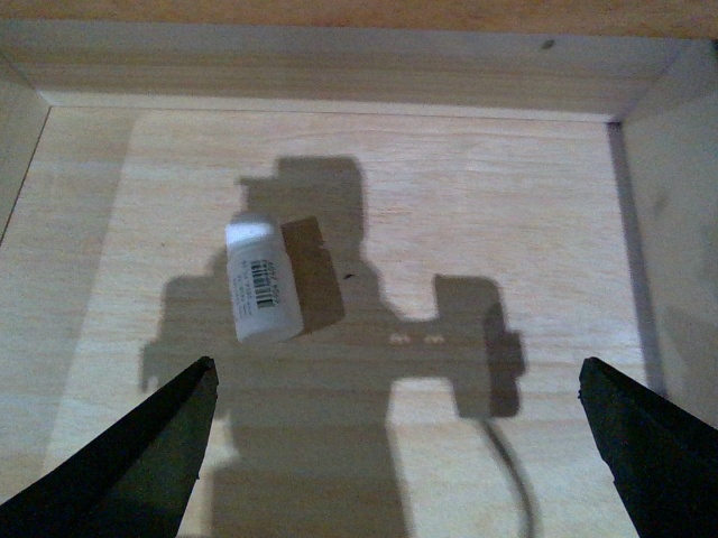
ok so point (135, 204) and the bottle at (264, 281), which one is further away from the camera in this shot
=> point (135, 204)
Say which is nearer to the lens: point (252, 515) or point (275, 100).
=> point (252, 515)
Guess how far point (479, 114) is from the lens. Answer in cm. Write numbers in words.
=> twenty-five centimetres
